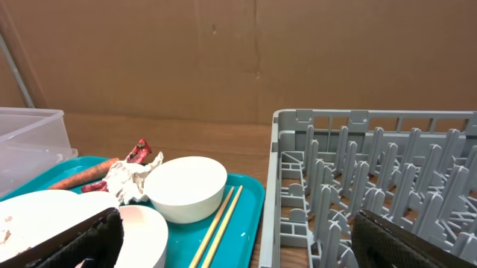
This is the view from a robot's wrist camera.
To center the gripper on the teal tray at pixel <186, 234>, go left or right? The teal tray at pixel <186, 234>? left.
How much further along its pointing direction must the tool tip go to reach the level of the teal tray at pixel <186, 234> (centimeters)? Roughly 16.1 centimeters ahead of the tips.
